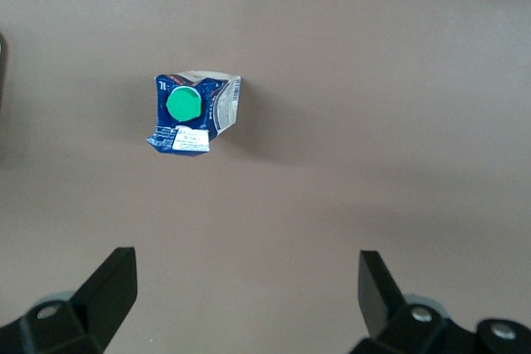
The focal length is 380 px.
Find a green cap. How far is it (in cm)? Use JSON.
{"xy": [183, 105], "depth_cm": 36.7}
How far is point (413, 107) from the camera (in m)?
0.559
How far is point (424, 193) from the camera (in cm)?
58.0
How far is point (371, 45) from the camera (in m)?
0.546
